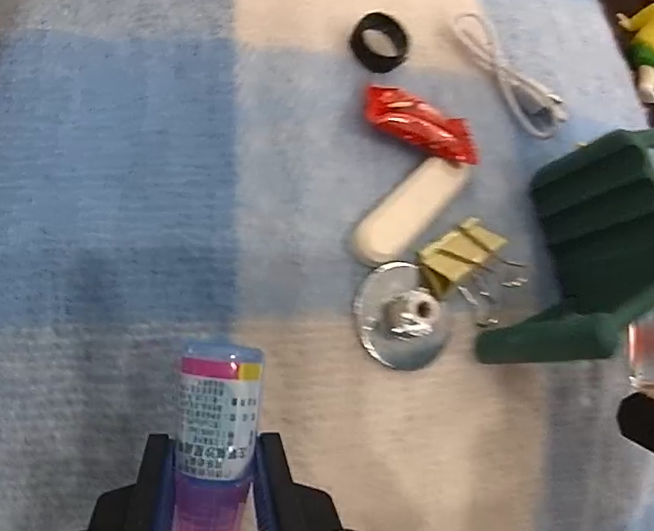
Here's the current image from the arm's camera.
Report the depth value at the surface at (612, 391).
approximately 21.1 cm
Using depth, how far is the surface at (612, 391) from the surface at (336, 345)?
approximately 14.9 cm
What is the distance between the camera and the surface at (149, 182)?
approximately 15.3 cm
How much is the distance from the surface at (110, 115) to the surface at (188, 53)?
approximately 3.8 cm
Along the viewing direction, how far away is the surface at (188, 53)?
approximately 16.8 cm
